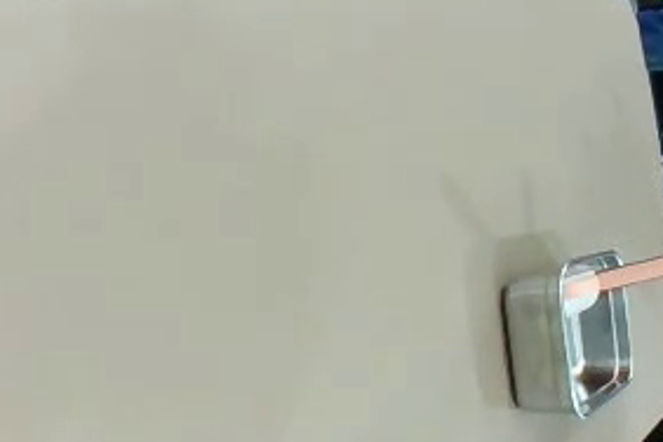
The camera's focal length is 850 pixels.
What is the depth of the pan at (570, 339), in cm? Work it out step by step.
Real size ≈ 11.7 cm
Edges: (561, 268), (577, 418)
Apparent size = √((577 − 561)² + (418 − 268)²) = 151 px
Distance = focal length × real size ÷ apparent size = 850 × 11.7 ÷ 151 = 65.9 cm
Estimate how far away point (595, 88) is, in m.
0.968
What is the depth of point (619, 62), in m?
1.088
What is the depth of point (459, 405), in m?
0.599
